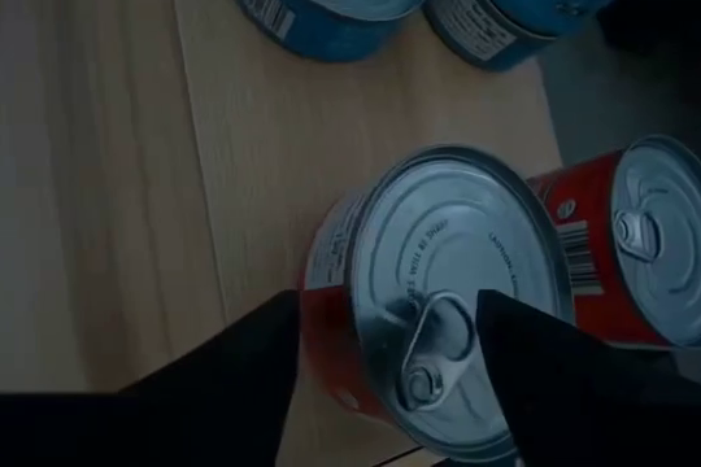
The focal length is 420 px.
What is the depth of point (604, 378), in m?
0.063
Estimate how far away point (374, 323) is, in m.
0.109
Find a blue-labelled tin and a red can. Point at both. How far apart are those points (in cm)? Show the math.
Blue-labelled tin: at (330, 30), depth ≈ 16.4 cm
Red can: at (636, 208), depth ≈ 16.9 cm
Difference in the image plane ≈ 14.2 cm
Depth difference = 16.9 - 16.4 = 0.5 cm
Distance = √(difference in the image plane² + depth difference²) = √(14.2² + 0.5²) = 14.2 cm
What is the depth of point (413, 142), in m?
0.201
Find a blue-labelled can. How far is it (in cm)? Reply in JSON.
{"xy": [495, 31], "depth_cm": 19.9}
